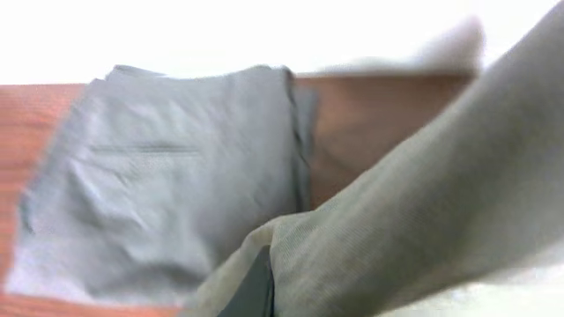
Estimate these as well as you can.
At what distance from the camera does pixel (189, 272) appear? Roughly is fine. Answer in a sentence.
The z-distance from the camera to pixel (189, 272) is 25cm.
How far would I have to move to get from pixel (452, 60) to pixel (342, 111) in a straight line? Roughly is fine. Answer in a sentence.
A string stretched from pixel (452, 60) to pixel (342, 111) would measure 12cm.
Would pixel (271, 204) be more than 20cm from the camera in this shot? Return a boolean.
True
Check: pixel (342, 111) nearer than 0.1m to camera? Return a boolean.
False
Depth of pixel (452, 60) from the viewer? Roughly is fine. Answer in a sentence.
The z-distance from the camera to pixel (452, 60) is 28cm.
